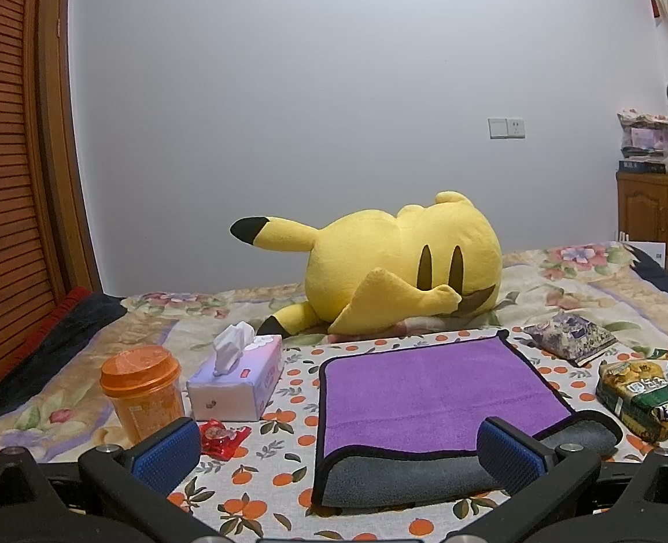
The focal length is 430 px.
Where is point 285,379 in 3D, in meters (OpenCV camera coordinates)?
(-0.070, 0.156, 0.612)

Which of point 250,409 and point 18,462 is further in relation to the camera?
point 250,409

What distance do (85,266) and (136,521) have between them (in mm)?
2058

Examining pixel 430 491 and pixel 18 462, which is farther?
pixel 430 491

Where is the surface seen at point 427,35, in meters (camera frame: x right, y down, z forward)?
(0.401, -1.055, 1.671)

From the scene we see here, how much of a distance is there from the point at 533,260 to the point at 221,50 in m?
1.53

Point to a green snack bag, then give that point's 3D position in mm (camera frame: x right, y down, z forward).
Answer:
[655, 394], at (352, 123, 360)

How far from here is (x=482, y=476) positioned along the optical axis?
0.34m

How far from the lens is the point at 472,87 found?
1716 mm

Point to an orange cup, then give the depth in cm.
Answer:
(141,390), 35.1 cm

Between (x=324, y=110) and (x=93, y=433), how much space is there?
1.57 metres

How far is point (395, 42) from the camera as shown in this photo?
1.68m

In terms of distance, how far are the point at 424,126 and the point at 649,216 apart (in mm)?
1092

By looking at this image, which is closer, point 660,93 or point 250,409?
point 250,409

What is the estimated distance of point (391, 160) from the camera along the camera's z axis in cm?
179.8

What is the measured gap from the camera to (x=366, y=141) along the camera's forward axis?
178.2 cm

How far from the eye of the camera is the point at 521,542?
5.7 cm

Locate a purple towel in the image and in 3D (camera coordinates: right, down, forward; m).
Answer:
[430,394], at (0.120, 0.152, 0.513)

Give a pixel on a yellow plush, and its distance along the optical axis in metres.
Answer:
[395, 273], 0.775 metres

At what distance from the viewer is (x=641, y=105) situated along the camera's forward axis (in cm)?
166.3

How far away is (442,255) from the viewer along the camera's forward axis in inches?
30.65
